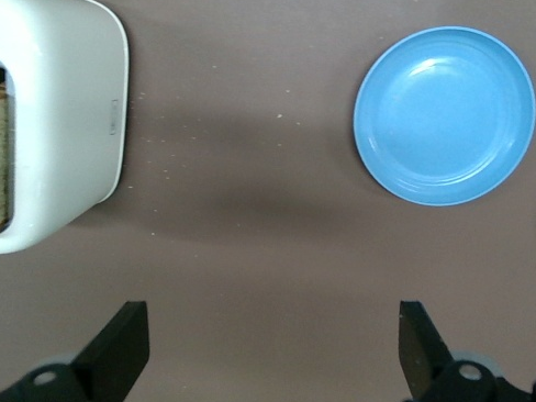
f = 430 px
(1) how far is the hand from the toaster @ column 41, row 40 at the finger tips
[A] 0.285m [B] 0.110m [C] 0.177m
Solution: A
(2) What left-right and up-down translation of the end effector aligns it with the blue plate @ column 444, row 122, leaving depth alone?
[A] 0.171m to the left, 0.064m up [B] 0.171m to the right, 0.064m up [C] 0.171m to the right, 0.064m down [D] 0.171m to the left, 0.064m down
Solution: B
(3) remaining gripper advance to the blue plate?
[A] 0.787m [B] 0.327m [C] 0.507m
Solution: B
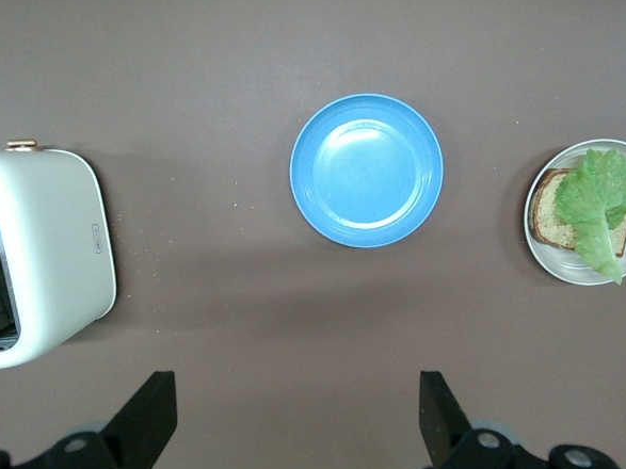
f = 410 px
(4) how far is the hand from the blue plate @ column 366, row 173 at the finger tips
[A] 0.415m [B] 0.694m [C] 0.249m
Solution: A
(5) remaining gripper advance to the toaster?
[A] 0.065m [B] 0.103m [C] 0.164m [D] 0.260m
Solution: D
